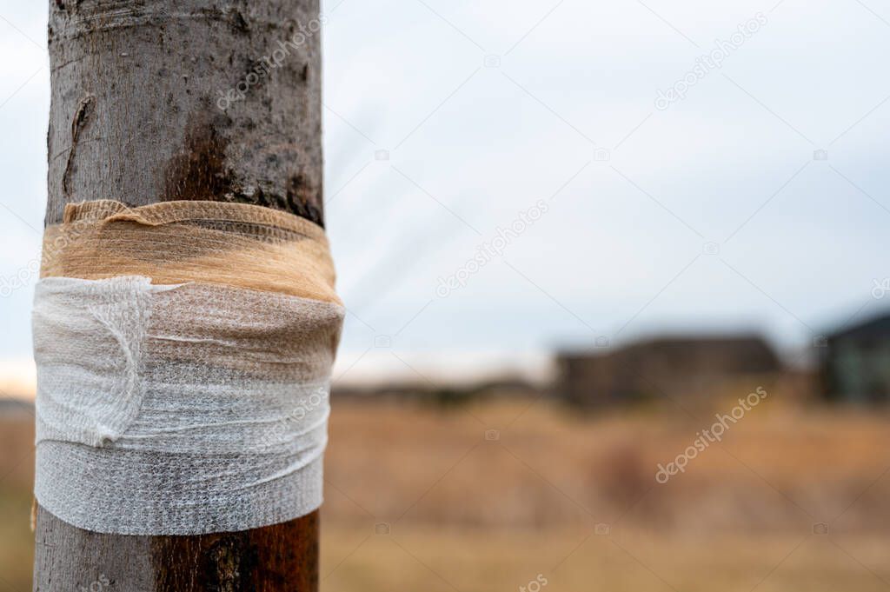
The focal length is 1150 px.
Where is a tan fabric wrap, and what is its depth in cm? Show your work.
Position in the image: (192, 248)
Edges: (45, 234), (328, 256)
Span in the image = sqrt((328 - 45)**2 + (256 - 234)**2) = 284 px
True span ~ 13.0 cm
Distance from the camera = focal length * true span / span in the image = 1150 * 13.0 / 284 = 52.6 cm
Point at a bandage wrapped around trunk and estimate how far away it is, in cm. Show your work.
Position in the image: (182, 366)
Edges: (161, 531), (204, 202)
Span in the image = sqrt((204 - 161)**2 + (531 - 202)**2) = 332 px
True span ~ 15.0 cm
Distance from the camera = focal length * true span / span in the image = 1150 * 15.0 / 332 = 52.0 cm
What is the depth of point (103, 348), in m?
0.513
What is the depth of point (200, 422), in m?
0.511
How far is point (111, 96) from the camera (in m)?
0.523
